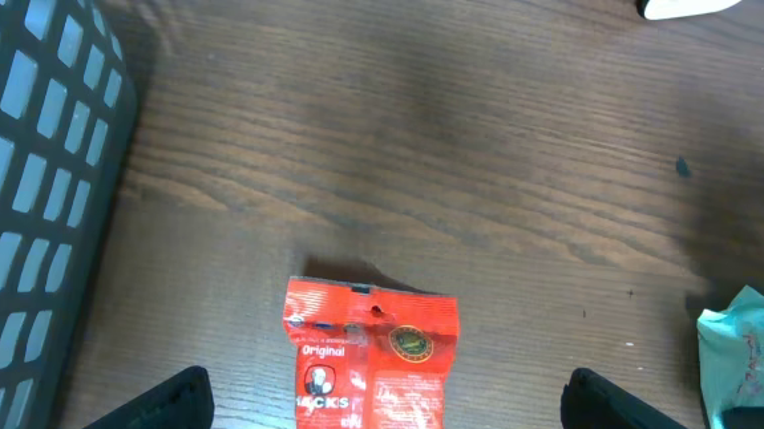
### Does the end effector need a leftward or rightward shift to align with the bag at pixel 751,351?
right

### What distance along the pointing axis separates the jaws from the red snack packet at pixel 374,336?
approximately 5.3in

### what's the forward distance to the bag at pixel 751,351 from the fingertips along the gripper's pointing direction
approximately 5.4in

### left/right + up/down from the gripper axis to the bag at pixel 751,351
8.9in to the right / 4.1in down

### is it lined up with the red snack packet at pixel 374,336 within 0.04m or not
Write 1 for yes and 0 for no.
0

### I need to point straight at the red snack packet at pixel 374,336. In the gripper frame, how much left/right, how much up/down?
0.2in to the left / 3.6in down

